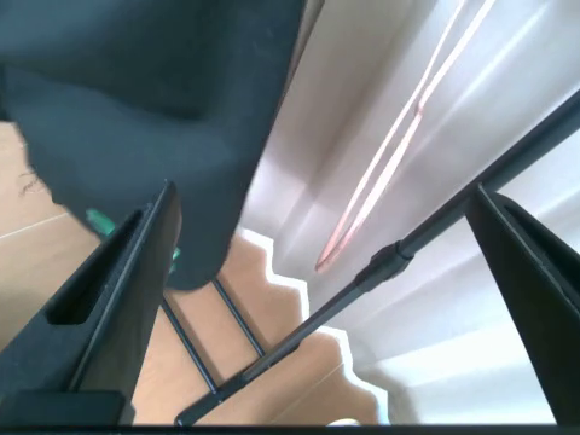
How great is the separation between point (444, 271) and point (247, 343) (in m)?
0.627

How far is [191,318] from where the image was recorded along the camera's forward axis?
45.15 inches

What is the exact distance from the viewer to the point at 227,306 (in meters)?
1.199

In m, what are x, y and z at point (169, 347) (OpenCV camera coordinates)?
(-0.336, 0.364, 1.091)

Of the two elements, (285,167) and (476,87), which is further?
(285,167)

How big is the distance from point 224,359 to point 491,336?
28.26 inches

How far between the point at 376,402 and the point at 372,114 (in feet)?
2.955

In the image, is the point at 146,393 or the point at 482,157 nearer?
the point at 482,157

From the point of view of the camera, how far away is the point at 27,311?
101.5 cm

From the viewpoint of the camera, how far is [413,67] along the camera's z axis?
2.024 feet

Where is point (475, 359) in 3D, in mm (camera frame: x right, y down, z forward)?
(380, 291, 785)

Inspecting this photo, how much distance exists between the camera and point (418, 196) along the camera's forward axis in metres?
0.733

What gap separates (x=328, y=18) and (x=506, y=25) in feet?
0.994

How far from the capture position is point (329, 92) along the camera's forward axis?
2.633 feet

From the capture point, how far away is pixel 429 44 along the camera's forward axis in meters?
0.577

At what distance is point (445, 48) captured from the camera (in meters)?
0.570

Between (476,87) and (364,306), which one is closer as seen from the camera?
(476,87)

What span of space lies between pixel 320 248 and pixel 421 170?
1.429 ft

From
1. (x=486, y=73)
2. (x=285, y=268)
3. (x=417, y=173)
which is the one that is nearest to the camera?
(x=486, y=73)

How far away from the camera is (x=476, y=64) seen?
0.564m

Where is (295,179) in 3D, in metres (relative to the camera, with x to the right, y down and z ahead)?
(0.015, -0.101, 1.041)

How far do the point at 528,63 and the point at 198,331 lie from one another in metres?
1.010

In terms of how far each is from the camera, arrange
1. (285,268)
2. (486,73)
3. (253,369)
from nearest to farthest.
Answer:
(486,73) < (253,369) < (285,268)
